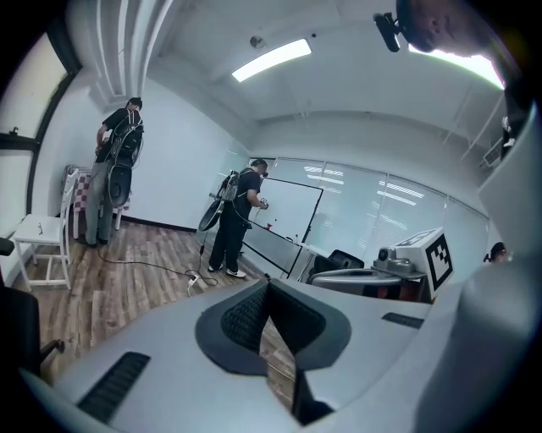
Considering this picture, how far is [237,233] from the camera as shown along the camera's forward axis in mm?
1638

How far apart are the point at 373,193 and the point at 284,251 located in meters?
1.68

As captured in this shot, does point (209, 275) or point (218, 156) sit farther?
point (218, 156)

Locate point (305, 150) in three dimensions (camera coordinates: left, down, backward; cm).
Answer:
(-76.8, -137.0, -236.1)

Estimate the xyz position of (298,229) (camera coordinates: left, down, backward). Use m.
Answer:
(-0.441, 0.175, -1.781)

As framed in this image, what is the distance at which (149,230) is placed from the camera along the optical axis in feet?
6.07

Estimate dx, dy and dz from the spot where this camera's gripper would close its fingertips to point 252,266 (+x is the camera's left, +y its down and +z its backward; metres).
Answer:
(0.291, 0.907, -2.259)

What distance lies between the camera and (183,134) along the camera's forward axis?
193.9 centimetres

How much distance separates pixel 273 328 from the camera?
1094mm

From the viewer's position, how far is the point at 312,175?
2.23m

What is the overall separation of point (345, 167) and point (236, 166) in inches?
96.83

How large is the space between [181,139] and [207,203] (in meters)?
1.46

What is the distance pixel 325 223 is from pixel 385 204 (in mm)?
985

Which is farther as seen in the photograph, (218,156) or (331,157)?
(218,156)

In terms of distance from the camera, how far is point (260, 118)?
9.730 ft

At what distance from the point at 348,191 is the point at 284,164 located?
1406 mm

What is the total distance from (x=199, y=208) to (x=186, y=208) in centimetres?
29.3

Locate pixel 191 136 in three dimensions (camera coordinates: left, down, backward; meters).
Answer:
(1.499, -1.609, -2.069)

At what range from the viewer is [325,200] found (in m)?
2.02

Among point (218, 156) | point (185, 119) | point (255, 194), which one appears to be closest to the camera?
point (255, 194)

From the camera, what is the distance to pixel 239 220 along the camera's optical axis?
158.7cm

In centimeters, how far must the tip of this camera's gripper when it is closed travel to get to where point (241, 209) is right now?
150.6

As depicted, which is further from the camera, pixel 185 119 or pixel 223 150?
pixel 223 150

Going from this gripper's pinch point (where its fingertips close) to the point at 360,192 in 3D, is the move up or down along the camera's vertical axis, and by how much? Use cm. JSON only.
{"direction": "up", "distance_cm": 44.7}

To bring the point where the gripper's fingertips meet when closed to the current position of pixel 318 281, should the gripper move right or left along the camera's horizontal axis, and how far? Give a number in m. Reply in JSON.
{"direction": "right", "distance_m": 0.049}

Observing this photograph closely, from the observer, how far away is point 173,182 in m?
2.12

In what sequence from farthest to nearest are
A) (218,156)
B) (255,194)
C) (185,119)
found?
(218,156)
(185,119)
(255,194)
